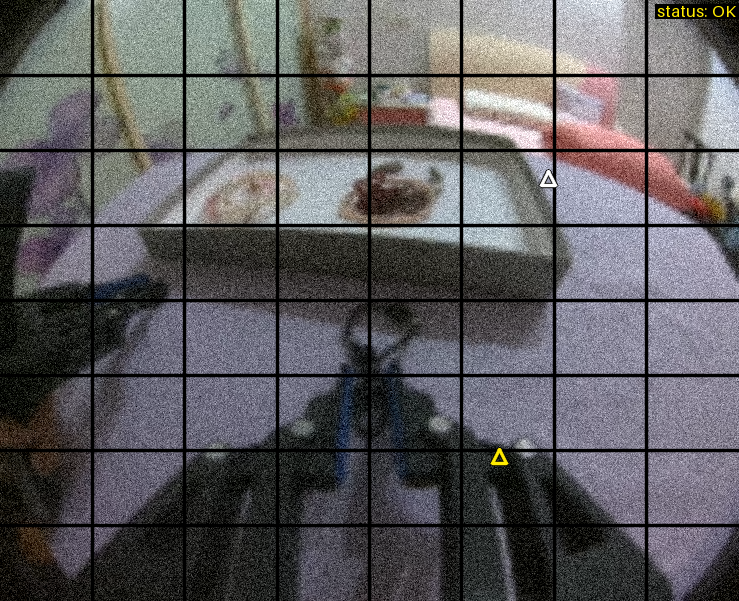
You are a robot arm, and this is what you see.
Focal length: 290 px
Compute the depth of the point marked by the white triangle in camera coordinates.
0.251 metres
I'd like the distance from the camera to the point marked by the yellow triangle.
0.064 metres
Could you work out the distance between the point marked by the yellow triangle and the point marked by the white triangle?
0.310 metres
